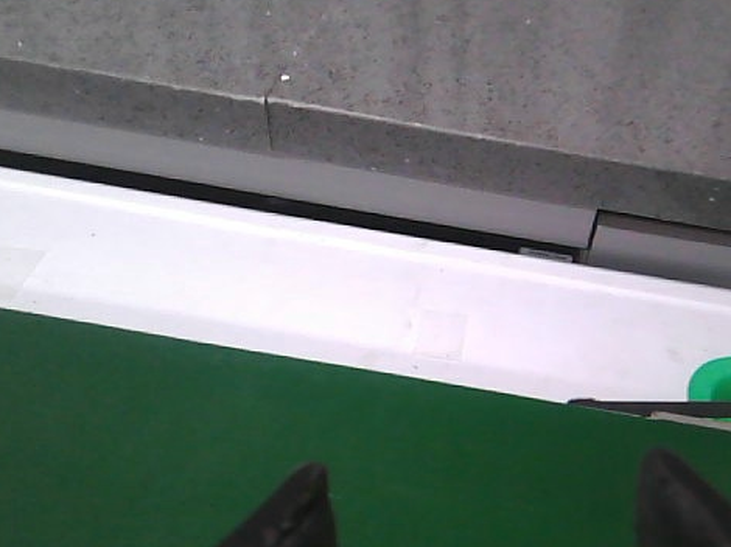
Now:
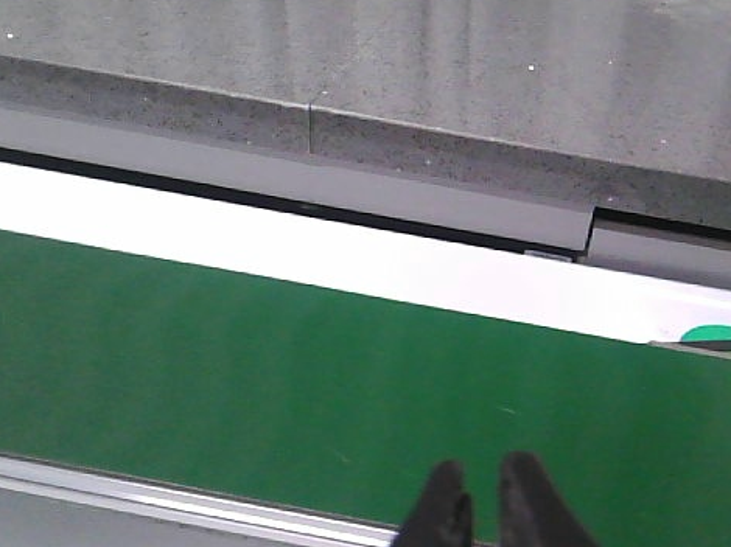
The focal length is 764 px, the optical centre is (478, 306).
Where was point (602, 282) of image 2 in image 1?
[606, 287]
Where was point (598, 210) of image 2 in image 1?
[601, 211]
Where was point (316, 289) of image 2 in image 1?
[271, 361]
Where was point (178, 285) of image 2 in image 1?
[111, 363]
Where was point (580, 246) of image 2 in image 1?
[582, 244]
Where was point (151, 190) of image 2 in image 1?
[98, 186]
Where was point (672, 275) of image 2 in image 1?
[685, 274]
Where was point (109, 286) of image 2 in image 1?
[32, 370]
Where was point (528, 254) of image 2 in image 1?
[523, 253]
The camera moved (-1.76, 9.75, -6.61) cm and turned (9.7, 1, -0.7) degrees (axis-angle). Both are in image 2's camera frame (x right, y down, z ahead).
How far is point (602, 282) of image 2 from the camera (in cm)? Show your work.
Same point in image 1: (606, 287)
Lens distortion: small
With the camera's turn undone = (606, 287) rotated by (-9.7, -1, 0.7) degrees = (593, 418)
Parallax in y = 418 − 282 = 136 px
Pixels from centre = 418 − 306 = 112 px
Depth = (focal length × move down − pixels from centre × move ahead) ÷ parallax = (764 × 9.75 − 112 × (-6.61)) ÷ 136 = (7449 − (-740.32)) ÷ 136 = 8189.32 ÷ 136 = 60.2 cm
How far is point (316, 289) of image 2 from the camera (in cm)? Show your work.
Same point in image 1: (271, 361)
Lens distortion: small
With the camera's turn undone = (271, 361) rotated by (-9.7, -1, 0.7) degrees = (249, 492)
Parallax in y = 492 − 289 = 203 px
Pixels from centre = 492 − 306 = 186 px
Depth = (focal length × move down − pixels from centre × move ahead) ÷ parallax = (764 × 9.75 − 186 × (-6.61)) ÷ 203 = (7449 − (-1229.46)) ÷ 203 = 8678.46 ÷ 203 = 42.8 cm
